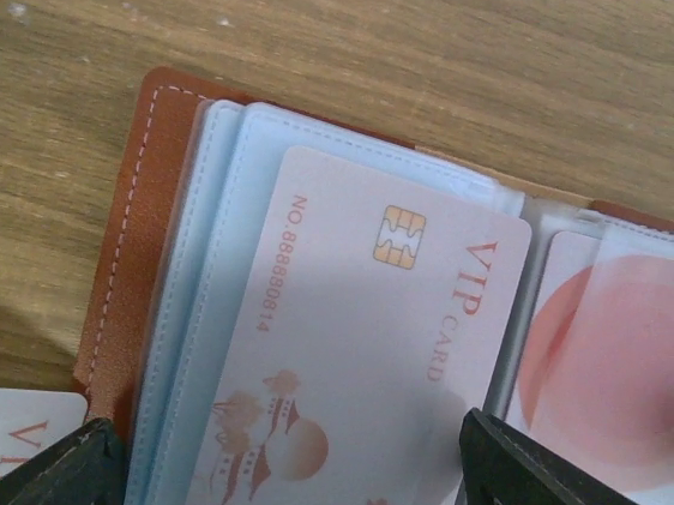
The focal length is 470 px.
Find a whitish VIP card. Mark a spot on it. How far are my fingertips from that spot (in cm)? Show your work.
Where the fingertips would meet: at (294, 445), depth ≈ 9.6 cm
Whitish VIP card: at (379, 294), depth ≈ 9.0 cm
Ahead = object depth - fingertip depth = 9.0 - 9.6 = -0.6 cm
Right of the fingertips ≈ 1.6 cm
Down from the fingertips ≈ -3.1 cm
Total distance = sqrt(ahead^2 + right^2 + down^2) = sqrt((-0.6)^2 + 1.6^2 + (-3.1)^2) = 3.5 cm
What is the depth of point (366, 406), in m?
0.091
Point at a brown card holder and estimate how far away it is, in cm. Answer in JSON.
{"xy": [131, 266], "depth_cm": 9.7}
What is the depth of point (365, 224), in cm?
9.0
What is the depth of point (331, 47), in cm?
10.3
